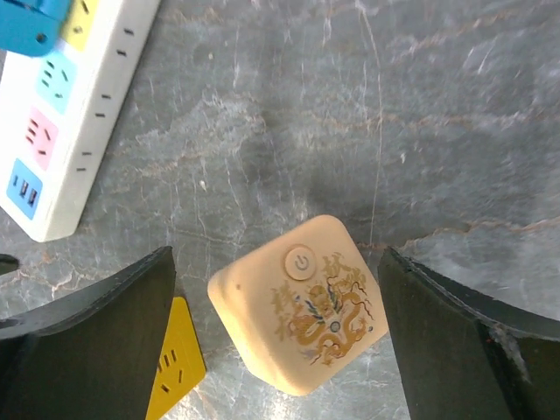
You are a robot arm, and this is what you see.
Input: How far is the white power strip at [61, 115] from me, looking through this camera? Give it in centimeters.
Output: 23 cm
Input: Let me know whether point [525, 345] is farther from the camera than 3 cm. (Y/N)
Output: Y
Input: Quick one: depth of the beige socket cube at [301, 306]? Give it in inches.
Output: 6 in
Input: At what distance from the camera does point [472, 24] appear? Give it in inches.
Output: 6 in
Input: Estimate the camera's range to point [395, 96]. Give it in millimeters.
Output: 176 mm
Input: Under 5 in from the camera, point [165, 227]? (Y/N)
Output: N
